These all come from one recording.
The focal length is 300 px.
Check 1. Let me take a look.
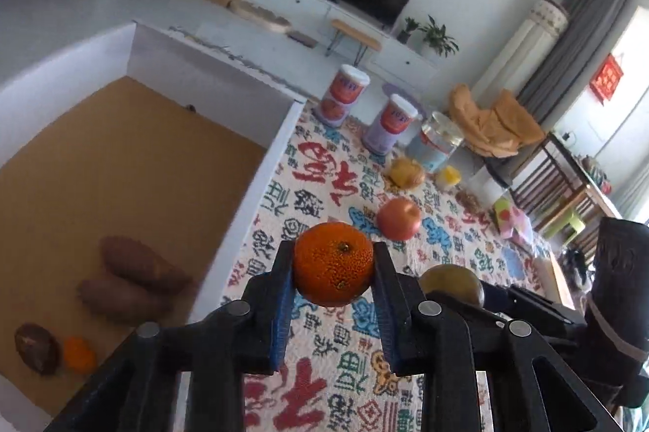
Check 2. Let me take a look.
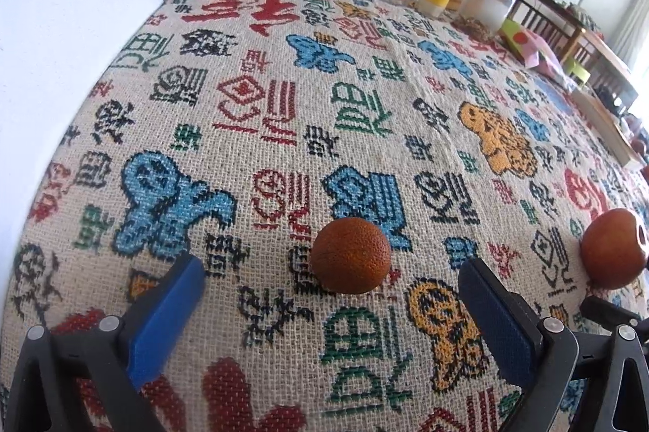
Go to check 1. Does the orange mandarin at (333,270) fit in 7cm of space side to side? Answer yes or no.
Yes.

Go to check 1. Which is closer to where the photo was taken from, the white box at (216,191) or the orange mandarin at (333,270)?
The orange mandarin.

